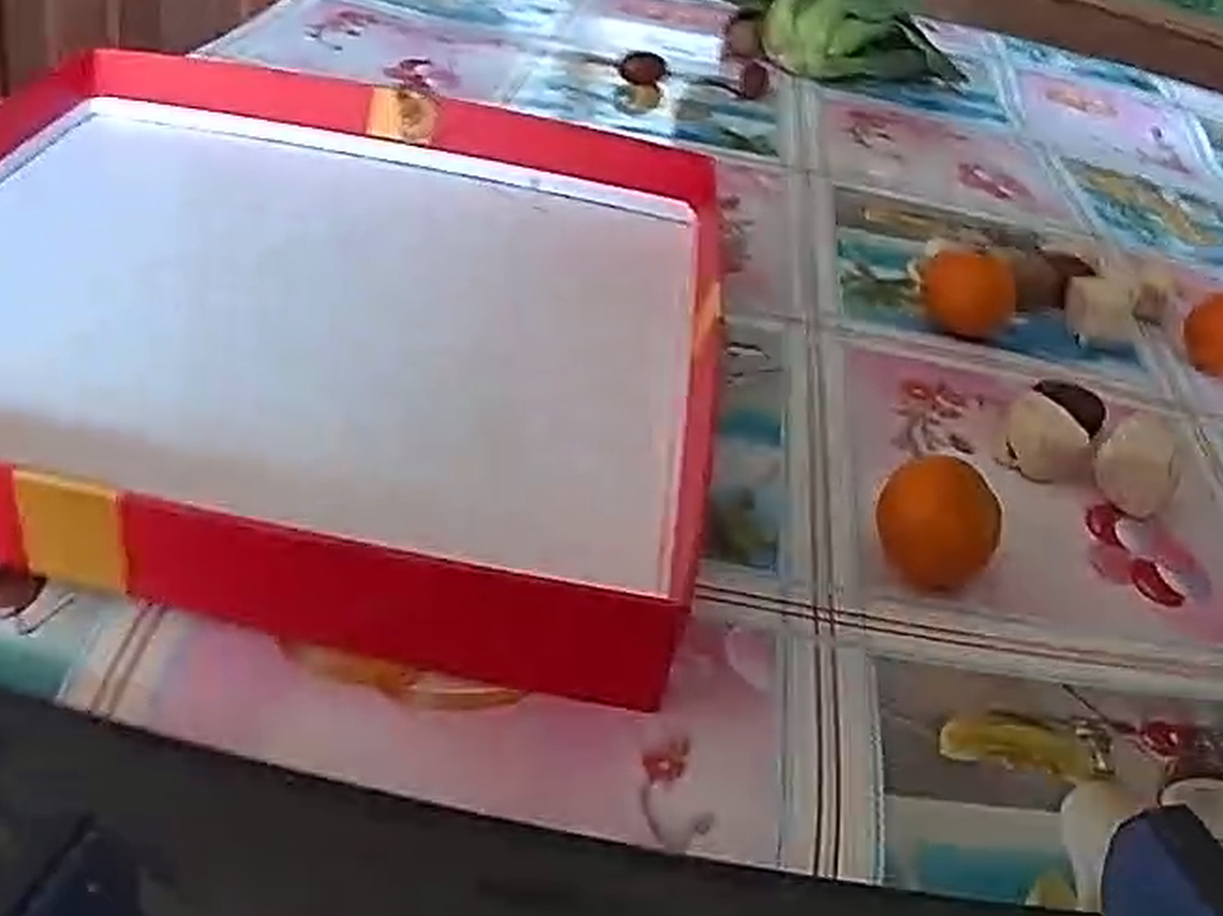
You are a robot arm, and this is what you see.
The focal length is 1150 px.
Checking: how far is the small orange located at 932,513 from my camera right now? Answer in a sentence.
The estimated depth of the small orange located at 932,513 from the camera is 27.0 cm.

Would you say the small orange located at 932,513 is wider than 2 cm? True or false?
True.

